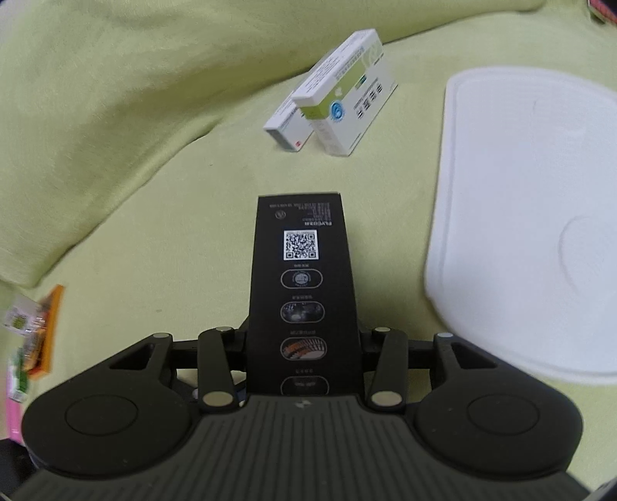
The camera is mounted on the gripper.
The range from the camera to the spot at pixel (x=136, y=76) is 12 inches.
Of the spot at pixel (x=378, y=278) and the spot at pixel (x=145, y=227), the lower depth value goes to the spot at pixel (x=378, y=278).
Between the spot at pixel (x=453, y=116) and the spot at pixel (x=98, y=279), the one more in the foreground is the spot at pixel (x=453, y=116).
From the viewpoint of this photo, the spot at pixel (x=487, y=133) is 7 inches away.
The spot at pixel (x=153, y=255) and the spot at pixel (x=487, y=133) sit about 14 inches from each other.
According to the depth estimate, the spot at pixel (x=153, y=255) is 12 inches from the camera.
